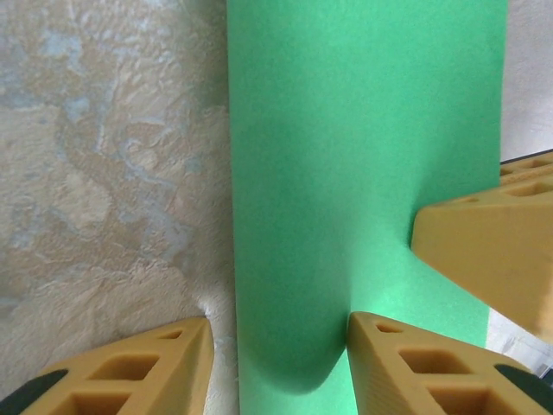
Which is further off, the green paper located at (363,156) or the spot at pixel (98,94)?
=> The green paper located at (363,156) is more distant.
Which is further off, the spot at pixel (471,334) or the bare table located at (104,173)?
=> The spot at pixel (471,334) is more distant.
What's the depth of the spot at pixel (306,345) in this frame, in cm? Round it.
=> The camera is 9 centimeters from the spot at pixel (306,345).
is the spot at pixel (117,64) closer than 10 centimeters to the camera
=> Yes.
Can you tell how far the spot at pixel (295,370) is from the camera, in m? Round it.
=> Close to 0.09 meters.
